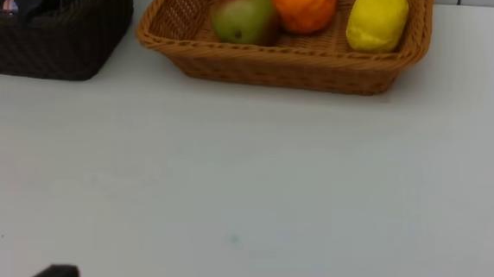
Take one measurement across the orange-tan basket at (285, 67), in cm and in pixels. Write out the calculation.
True span: about 29.8 cm
Edge pixels: (142, 14), (430, 28)
Span in the image = sqrt((430 - 142)^2 + (28 - 14)^2) = 288 px
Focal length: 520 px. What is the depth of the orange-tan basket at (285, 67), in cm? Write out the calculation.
Depth = focal length * true span / span in the image = 520 * 29.8 / 288 = 53.8 cm
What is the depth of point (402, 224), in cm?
43.8
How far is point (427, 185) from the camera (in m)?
0.464
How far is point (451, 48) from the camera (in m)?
0.590
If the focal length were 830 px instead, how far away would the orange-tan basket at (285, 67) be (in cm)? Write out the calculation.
Depth = focal length * true span / span in the image = 830 * 29.8 / 288 = 85.9 cm
